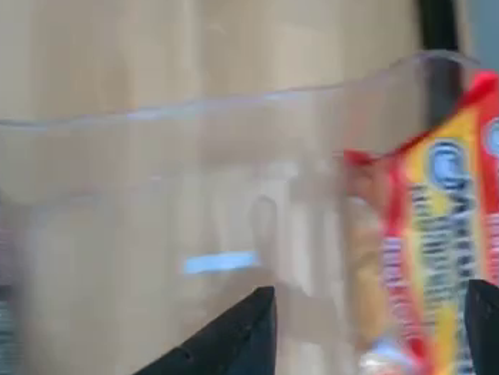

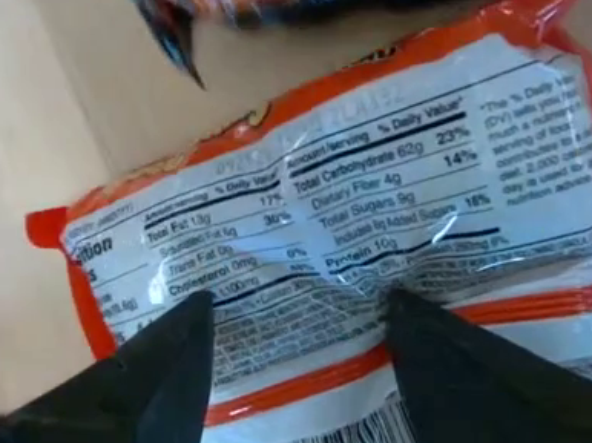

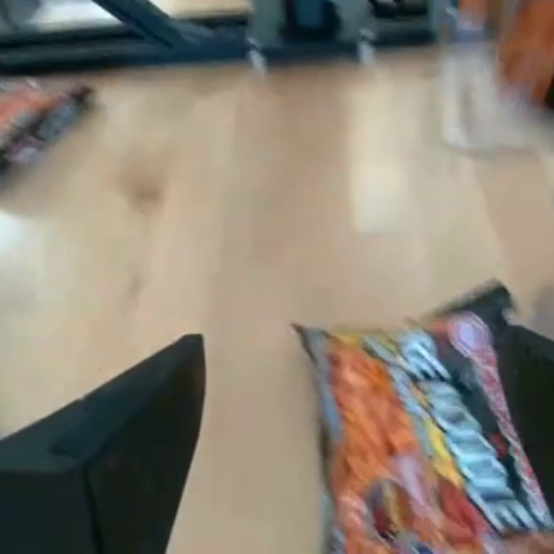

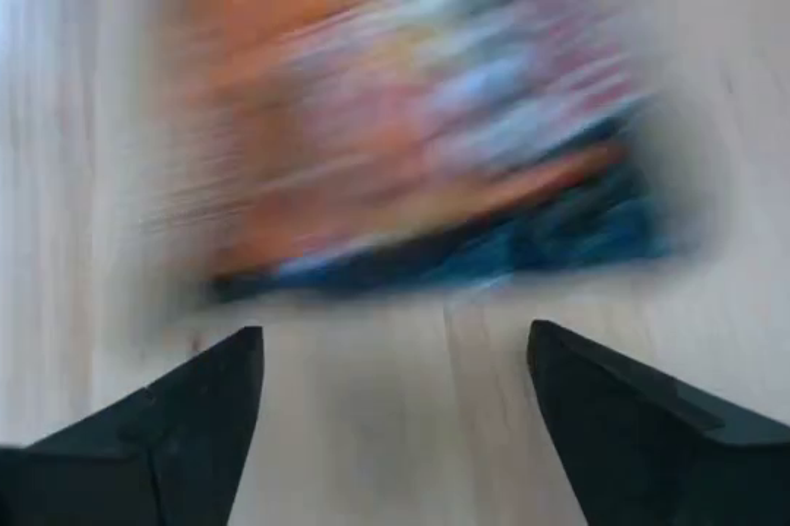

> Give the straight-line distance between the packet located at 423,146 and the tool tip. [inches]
2
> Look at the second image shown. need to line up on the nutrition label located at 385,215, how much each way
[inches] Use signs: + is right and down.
(1, -1)
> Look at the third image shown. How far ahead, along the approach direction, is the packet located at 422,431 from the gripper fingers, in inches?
3
